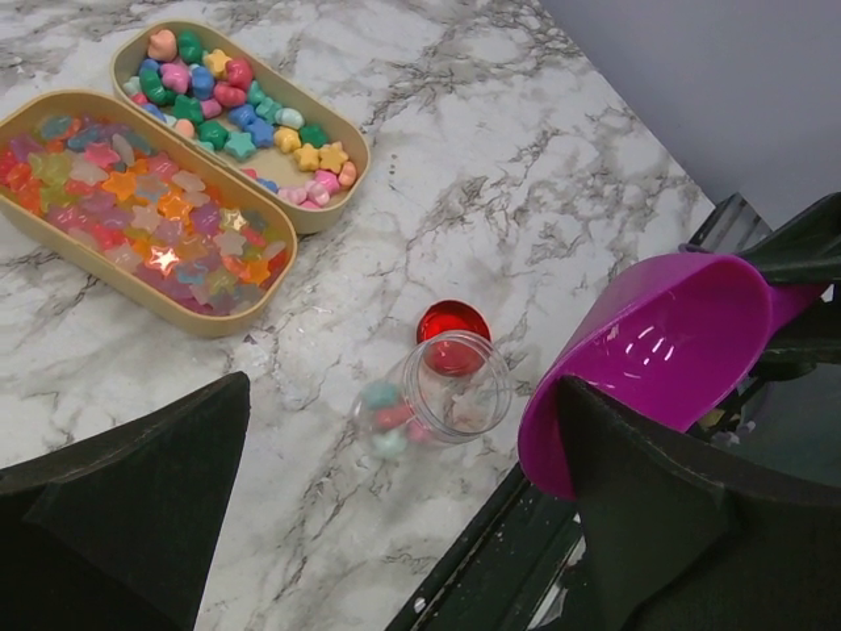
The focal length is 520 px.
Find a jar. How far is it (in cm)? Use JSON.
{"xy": [444, 395], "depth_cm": 41.8}
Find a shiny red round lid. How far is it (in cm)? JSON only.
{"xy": [448, 314], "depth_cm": 44.0}
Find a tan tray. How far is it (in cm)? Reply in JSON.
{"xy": [68, 101], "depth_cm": 33.6}
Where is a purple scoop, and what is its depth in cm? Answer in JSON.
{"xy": [676, 331], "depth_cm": 19.3}
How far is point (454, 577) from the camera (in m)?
0.372
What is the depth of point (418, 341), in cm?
42.3
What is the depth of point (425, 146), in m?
0.506
